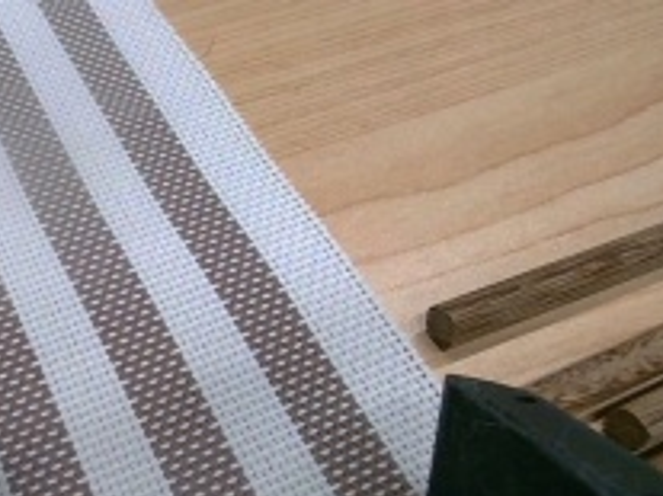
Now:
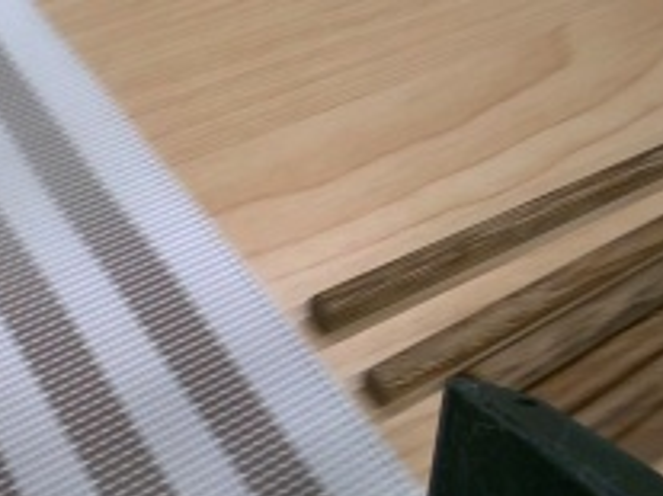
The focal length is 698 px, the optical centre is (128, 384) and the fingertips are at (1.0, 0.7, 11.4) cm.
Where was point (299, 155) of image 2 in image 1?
[422, 152]
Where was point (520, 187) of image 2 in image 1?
out of view
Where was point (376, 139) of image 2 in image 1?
[511, 137]
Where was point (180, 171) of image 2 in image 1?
[288, 165]
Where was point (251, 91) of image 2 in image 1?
[370, 80]
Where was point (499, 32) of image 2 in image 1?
[658, 23]
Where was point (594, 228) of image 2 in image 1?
out of view
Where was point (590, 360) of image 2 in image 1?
out of view
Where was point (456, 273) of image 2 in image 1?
[604, 288]
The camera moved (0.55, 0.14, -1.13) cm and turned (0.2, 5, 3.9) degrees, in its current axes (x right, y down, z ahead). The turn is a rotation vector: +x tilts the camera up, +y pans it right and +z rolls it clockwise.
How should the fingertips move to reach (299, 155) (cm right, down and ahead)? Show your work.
Match in image 1: (422, 152)
Lens distortion: small
With the camera's turn undone = (422, 152) rotated by (-0.2, -5, -3.9) degrees = (337, 145)
Disparity in x = 337 - 299 = 38 px
Pixels from centre = 337 - 128 = 209 px
Depth = (focal length * move right - pixels from centre * move ahead) / disparity = (698 * 0.55 - 209 * (-1.13)) / 38 = (383.9 - (-236.17)) / 38 = 620.07 / 38 = 16.3 cm
Right of the camera = (x - centre x) * depth / focal length = (299 - 128) * 16.3 / 698 = 4.0 cm
Down from the camera = (y - centre y) * depth / focal length = (155 - 384) * 16.3 / 698 = -5.3 cm
From the fingertips = (right, down, depth) - fingertips = (4.0, -5.3, 16.3) - (1.0, 0.7, 11.4) = (3.0, -6.0, 4.9) cm
Between the fingers? no
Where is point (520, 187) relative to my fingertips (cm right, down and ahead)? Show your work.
Match in image 1: out of view, so can't triangulate
Depth ~ 15.5 cm
Right of the camera = (x - centre x) * depth / focal length = (520 - 128) * 15.5 / 698 = 8.7 cm
Down from the camera = (y - centre y) * depth / focal length = (187 - 384) * 15.5 / 698 = -4.4 cm
From the fingertips = (right, down, depth) - fingertips = (8.7, -4.4, 15.5) - (1.0, 0.7, 11.4) = (7.7, -5.1, 4.1) cm
Between the fingers? no
